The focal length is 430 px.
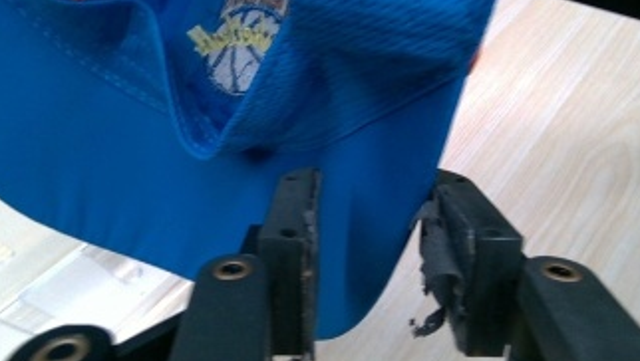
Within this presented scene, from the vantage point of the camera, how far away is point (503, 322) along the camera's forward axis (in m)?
0.07

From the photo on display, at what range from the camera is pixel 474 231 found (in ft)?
0.24

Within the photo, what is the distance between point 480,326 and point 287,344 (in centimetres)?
3.4

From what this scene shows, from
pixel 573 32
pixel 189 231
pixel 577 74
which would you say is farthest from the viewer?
pixel 573 32

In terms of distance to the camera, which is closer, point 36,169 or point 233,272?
point 233,272

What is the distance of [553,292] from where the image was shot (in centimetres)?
6.1

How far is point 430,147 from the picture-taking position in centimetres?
9.5

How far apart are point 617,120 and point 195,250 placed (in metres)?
0.31

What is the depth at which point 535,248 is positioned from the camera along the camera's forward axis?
0.25m

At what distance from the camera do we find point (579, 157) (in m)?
0.29

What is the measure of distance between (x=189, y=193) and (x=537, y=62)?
1.049 ft

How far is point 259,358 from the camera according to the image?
0.05 meters

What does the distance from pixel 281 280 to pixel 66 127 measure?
0.13 metres

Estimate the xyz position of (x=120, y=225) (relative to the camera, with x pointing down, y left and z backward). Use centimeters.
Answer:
(1.8, 8.0, -17.5)

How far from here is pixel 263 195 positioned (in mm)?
148

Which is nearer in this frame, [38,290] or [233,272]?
[233,272]

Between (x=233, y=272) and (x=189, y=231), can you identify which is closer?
(x=233, y=272)

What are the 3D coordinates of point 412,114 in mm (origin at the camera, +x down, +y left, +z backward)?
(-15, -21, -96)

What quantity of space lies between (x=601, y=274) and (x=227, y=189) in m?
0.21

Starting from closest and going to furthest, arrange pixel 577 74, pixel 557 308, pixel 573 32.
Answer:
pixel 557 308
pixel 577 74
pixel 573 32

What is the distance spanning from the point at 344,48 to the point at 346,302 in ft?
0.25

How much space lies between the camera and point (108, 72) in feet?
0.53

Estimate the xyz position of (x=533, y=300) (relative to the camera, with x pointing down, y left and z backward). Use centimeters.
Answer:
(1.8, -3.2, -6.3)
